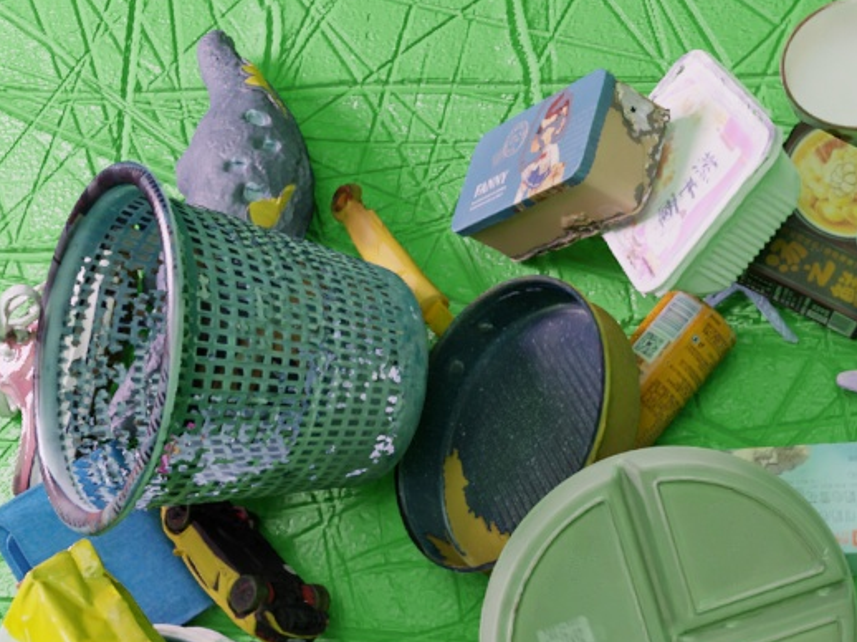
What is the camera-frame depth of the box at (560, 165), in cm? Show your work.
Opposite edges: (453, 230), (668, 110)
Physical size parallel to the image plane ≈ 16.9 cm
Size in the image = √((668 − 453)² + (230 − 110)²) = 246 px
Focal length ≈ 1520 px
Depth = focal length × physical size ÷ size in the image = 1520 × 16.9 ÷ 246 = 104.4 cm
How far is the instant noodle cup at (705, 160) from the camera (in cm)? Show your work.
Opposite edges: (761, 104), (625, 274)
Physical size parallel to the image plane ≈ 14.5 cm
Size in the image = √((761 − 625)² + (274 − 104)²) = 218 px
Depth = focal length × physical size ÷ size in the image = 1520 × 14.5 ÷ 218 = 101.1 cm
